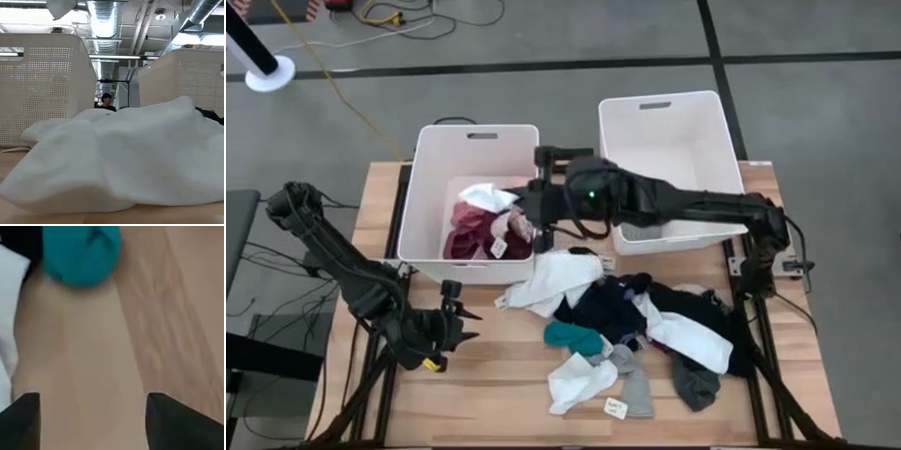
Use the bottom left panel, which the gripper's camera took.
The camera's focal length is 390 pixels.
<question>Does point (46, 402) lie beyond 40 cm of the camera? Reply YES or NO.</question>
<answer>NO</answer>
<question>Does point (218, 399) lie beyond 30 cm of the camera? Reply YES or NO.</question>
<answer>NO</answer>
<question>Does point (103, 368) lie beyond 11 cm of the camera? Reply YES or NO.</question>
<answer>YES</answer>
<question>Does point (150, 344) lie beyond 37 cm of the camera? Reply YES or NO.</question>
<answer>NO</answer>
